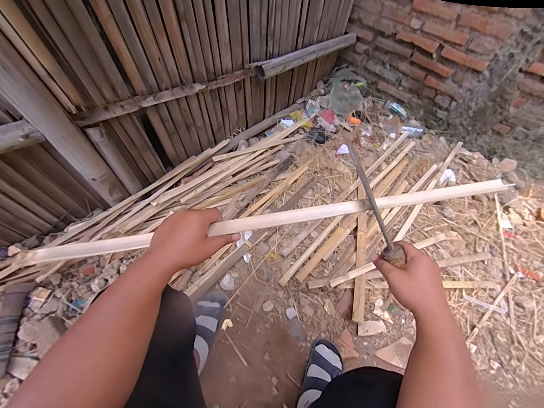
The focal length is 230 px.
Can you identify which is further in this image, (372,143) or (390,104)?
(390,104)

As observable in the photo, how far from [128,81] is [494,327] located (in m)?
1.42

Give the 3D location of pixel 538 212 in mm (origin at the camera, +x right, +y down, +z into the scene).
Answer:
(1174, 38, 1004)

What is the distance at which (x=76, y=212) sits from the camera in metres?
0.80

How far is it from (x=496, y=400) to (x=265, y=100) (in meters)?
1.40

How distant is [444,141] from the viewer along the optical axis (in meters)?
1.26

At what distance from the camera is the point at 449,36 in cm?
106.3

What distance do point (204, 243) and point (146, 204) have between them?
59.2cm

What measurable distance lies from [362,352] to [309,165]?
756 millimetres

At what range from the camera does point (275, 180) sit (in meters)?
1.02

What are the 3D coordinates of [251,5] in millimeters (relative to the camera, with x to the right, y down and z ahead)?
(-72, -708, 816)

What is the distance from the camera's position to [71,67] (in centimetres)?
56.8

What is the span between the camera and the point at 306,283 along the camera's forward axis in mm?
819

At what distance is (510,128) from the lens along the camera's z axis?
1.10 meters

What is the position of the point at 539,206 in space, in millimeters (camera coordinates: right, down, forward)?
(1232, 11, 1051)

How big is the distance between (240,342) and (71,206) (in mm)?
724

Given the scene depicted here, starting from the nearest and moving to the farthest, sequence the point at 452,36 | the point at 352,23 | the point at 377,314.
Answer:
the point at 377,314 < the point at 452,36 < the point at 352,23

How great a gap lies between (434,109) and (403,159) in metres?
0.40

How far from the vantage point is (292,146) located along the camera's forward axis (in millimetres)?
1159

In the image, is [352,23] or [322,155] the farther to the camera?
[352,23]

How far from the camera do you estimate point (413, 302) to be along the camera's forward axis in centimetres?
34.2

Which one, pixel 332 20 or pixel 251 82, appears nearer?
pixel 251 82

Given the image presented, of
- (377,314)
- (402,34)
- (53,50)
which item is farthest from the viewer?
(402,34)
